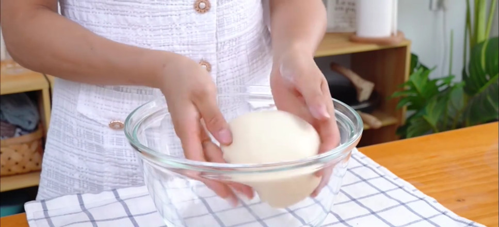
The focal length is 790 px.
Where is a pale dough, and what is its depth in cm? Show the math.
Pixel: (274, 148)
Opposite edges: (247, 113), (303, 198)
Size in pixels = sqrt((303 - 247)^2 + (198 - 113)^2) = 102 px
Real size: about 11.4 cm
Distance = focal length * real size / size in pixels = 790 * 11.4 / 102 = 88.3 cm
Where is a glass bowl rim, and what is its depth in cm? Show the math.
Pixel: (231, 166)
Opposite edges: (132, 145), (359, 137)
Size in pixels = sqrt((359 - 132)^2 + (145 - 137)^2) = 227 px
Real size: about 23.5 cm
Distance = focal length * real size / size in pixels = 790 * 23.5 / 227 = 81.8 cm
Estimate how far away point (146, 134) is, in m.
0.962
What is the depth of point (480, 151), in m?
1.278
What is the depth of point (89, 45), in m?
1.079
